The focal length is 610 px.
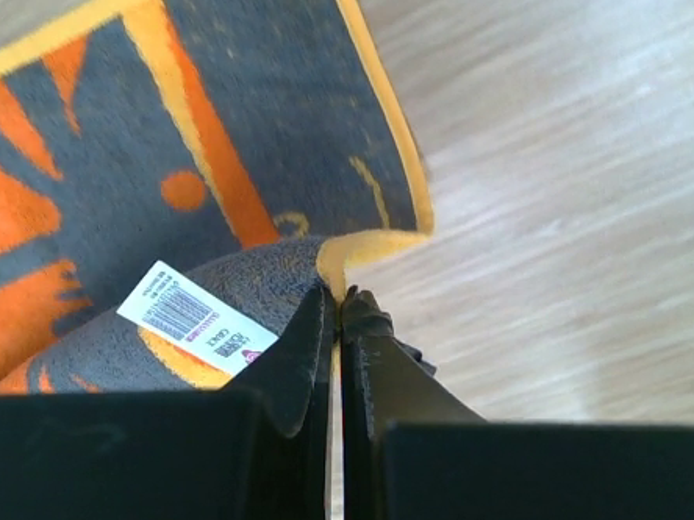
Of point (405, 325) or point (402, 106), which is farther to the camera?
point (405, 325)

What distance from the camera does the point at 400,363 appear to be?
0.098 m

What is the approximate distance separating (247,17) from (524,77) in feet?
0.338

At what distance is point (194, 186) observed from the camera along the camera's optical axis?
253 mm

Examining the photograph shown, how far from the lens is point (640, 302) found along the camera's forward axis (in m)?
0.252

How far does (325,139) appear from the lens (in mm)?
236

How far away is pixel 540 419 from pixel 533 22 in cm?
20.4

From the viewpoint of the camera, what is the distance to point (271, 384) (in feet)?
0.289

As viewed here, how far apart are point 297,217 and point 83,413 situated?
0.723 ft

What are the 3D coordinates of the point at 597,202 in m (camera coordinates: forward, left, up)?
(0.235, -0.097, 0.022)

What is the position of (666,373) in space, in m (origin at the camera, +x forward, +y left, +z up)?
(0.265, -0.139, -0.049)

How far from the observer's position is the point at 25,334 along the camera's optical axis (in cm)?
30.1

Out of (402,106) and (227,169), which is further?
(227,169)

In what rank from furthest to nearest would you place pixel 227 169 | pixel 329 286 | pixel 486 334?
pixel 486 334 → pixel 227 169 → pixel 329 286

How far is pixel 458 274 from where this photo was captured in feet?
0.842

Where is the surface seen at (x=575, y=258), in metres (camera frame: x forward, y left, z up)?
(0.246, -0.093, 0.001)

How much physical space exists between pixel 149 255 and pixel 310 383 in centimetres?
20.1

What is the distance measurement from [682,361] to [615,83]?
126 mm

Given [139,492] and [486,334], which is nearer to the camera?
[139,492]

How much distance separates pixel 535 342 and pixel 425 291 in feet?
0.176

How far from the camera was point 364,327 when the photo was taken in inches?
4.58

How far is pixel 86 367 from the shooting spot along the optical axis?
0.229m

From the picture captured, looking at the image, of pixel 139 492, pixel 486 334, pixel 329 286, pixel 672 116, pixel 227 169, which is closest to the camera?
pixel 139 492
